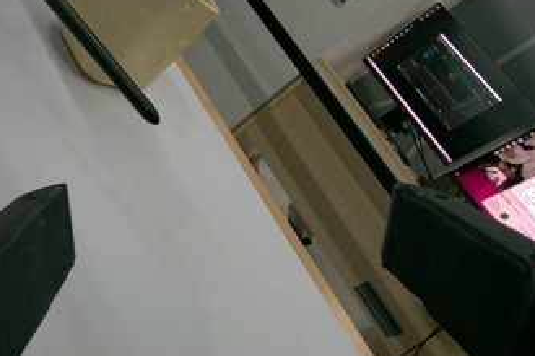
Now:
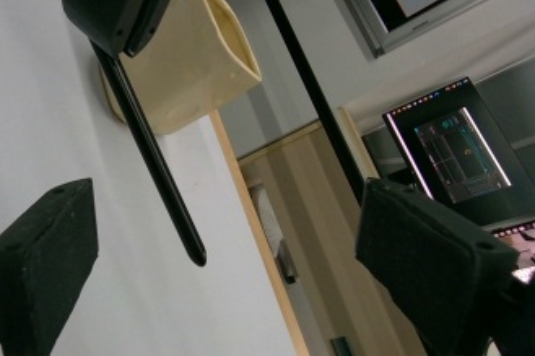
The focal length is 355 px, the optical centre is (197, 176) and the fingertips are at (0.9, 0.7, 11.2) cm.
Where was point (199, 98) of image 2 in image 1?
[161, 41]
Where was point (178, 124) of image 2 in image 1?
[149, 74]
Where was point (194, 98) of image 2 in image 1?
[156, 41]
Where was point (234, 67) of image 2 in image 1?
out of view
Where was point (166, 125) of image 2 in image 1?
[139, 76]
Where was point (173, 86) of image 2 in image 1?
[133, 30]
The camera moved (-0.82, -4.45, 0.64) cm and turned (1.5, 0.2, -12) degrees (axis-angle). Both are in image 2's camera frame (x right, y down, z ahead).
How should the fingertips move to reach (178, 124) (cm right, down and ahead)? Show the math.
Same point in image 1: (149, 74)
Lens distortion: small
Corrected for the turn = (149, 74) rotated by (-1.5, -0.2, 12) degrees = (169, 76)
Shift in y = 76 - 124 = -48 px
Pixels from centre = 76 - 176 = -100 px
Depth = (focal length * move down - pixels from centre * move ahead) / shift = (355 * (-4.45) - (-100) * 0.64) / (-48) = (-1579.75 - (-64)) / (-48) = -1515.75 / (-48) = 31.6 cm
Right of the camera = (x - centre x) * depth / focal length = (178 - 197) * 31.6 / 355 = -1.7 cm
Down from the camera = (y - centre y) * depth / focal length = (124 - 176) * 31.6 / 355 = -4.6 cm
From the fingertips = (right, down, depth) - fingertips = (-1.7, -4.6, 31.6) - (0.9, 0.7, 11.2) = (-2.6, -5.3, 20.4) cm
Between the fingers? no
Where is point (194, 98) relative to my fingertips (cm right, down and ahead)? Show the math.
Same point in image 1: (156, 41)
Lens distortion: small
Corrected for the turn = (156, 41) rotated by (-1.5, -0.2, 12) degrees = (183, 46)
Shift in y = 46 - 98 = -52 px
Pixels from centre = 46 - 176 = -130 px
Depth = (focal length * move down - pixels from centre * move ahead) / shift = (355 * (-4.45) - (-130) * 0.64) / (-52) = (-1579.75 - (-83.2)) / (-52) = -1496.55 / (-52) = 28.8 cm
Right of the camera = (x - centre x) * depth / focal length = (194 - 197) * 28.8 / 355 = -0.2 cm
Down from the camera = (y - centre y) * depth / focal length = (98 - 176) * 28.8 / 355 = -6.3 cm
From the fingertips = (right, down, depth) - fingertips = (-0.2, -6.3, 28.8) - (0.9, 0.7, 11.2) = (-1.1, -7.0, 17.6) cm
Between the fingers? no
